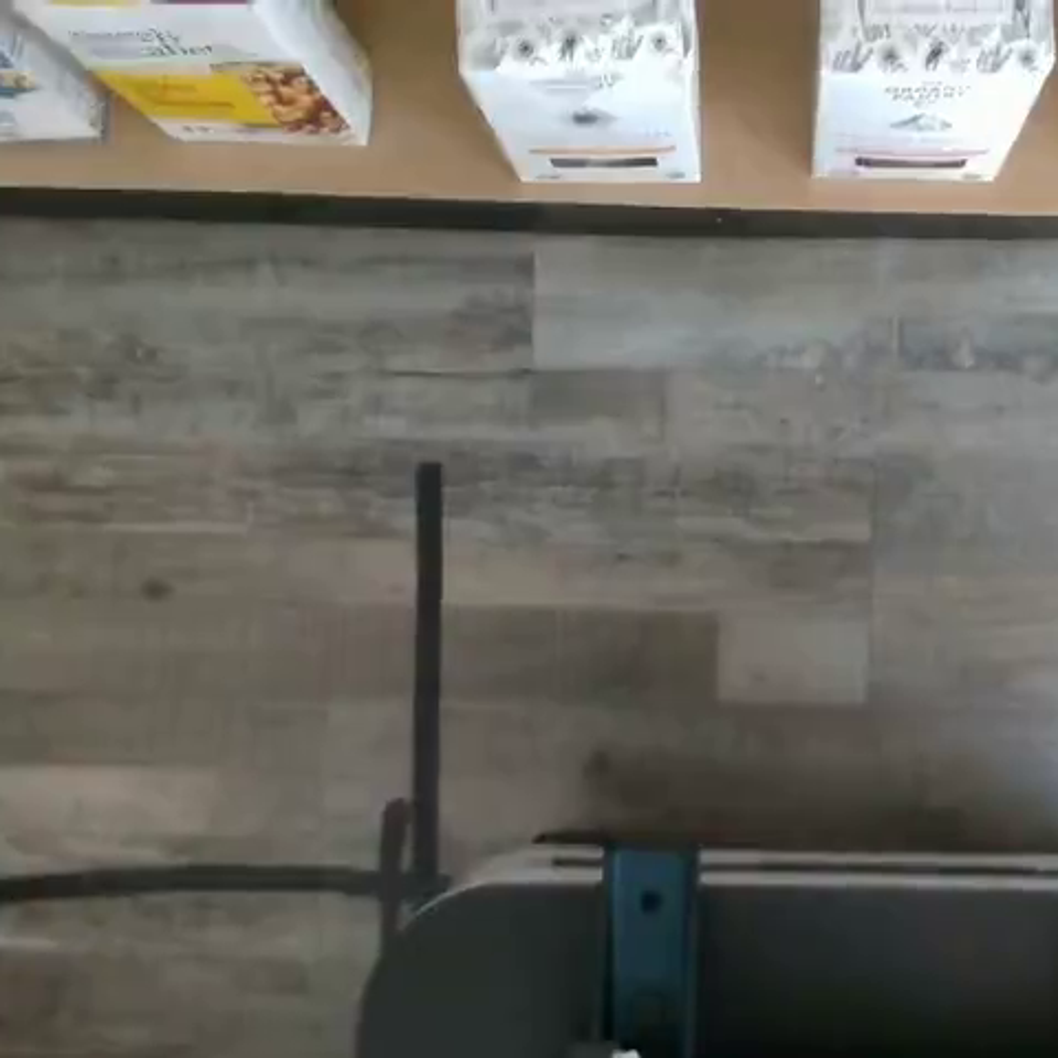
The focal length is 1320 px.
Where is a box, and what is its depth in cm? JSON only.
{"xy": [585, 89], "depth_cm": 73.8}
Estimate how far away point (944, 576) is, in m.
0.93
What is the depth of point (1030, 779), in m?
0.93
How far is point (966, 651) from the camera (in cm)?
93.1
